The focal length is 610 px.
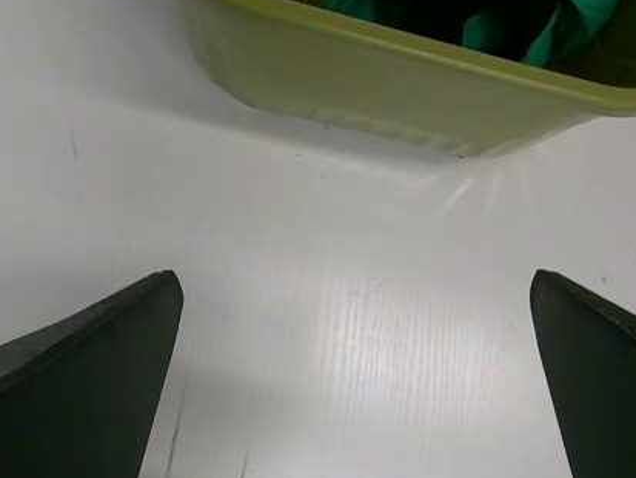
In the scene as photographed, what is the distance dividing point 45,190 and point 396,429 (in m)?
0.25

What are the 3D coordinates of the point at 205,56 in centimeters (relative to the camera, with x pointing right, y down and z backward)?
(-5.9, -9.6, -31.9)

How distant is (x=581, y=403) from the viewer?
0.12 meters

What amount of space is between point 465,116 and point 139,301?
20.1 centimetres

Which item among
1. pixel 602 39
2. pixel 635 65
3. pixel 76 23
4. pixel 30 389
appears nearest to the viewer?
pixel 30 389

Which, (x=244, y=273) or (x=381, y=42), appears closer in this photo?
(x=381, y=42)

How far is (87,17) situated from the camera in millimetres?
370

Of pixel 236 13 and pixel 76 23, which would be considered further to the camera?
pixel 76 23

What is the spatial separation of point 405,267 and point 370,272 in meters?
0.02

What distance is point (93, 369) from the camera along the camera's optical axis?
0.11 meters

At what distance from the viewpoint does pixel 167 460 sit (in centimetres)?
34.5

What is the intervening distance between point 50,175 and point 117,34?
0.10 metres

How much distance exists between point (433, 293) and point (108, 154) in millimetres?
213

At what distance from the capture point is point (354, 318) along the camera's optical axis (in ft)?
1.21

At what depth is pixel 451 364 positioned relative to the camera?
374 millimetres

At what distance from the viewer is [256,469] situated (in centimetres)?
35.1

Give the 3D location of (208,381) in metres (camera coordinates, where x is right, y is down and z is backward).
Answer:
(-0.062, 0.081, -0.353)

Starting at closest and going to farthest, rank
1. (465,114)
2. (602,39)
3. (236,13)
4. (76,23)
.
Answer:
(236,13)
(465,114)
(602,39)
(76,23)

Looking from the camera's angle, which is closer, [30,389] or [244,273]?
[30,389]

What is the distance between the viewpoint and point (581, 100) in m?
0.23

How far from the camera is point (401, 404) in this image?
0.37 metres

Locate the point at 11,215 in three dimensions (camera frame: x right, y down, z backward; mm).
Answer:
(-172, -14, -350)

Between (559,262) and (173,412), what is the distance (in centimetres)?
25.9
